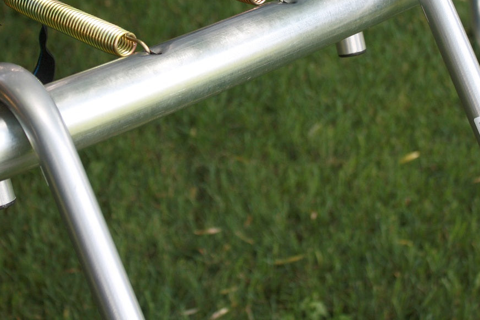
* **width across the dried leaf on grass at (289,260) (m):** 0.013
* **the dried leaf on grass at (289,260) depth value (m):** 2.105
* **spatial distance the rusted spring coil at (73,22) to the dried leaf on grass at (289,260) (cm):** 110.4
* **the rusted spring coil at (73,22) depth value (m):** 1.127
